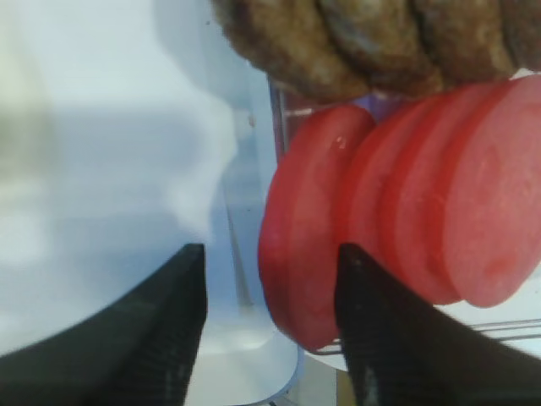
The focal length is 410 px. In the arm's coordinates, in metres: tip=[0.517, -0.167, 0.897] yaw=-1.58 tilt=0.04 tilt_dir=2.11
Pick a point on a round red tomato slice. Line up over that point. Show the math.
Round red tomato slice: pixel (402, 219)
Going straight down, the gripper lands at: (272, 304)
Gap right in the image ≈ 0.041 m
Gap up in the image ≈ 0.018 m
Image right, in the arm's axes = (cos(yaw), sin(yaw)) = (cos(-1.58), sin(-1.58)) = (-0.009, -1.000)
Image up, in the arm's axes = (-sin(yaw), cos(yaw)) = (1.000, -0.009)
Move = gap right × image right + gap up × image up = 0.041 × (-0.009, -1.000) + 0.018 × (1.000, -0.009) = (0.018, -0.041) m
Goal = tip + move = (0.517, -0.167) + (0.018, -0.041) = (0.535, -0.208) m
Distance to move = √(0.018² + (-0.041)²) = 0.045 m
Lined up before the move (within 0.02 m)? 0.045 ≥ 0.02, so no
